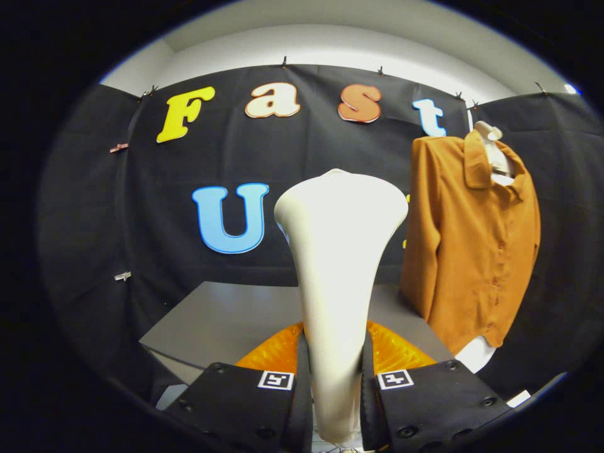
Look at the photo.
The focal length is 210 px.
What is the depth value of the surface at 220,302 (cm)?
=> 41.9 centimeters
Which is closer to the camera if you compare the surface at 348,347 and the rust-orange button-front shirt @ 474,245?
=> the surface at 348,347
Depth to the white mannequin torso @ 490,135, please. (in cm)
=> 28.3 centimeters
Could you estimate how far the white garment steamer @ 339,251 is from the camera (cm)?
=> 10.8 centimeters
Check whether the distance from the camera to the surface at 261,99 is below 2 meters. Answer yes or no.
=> yes
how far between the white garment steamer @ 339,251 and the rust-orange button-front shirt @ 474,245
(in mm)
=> 365 millimeters
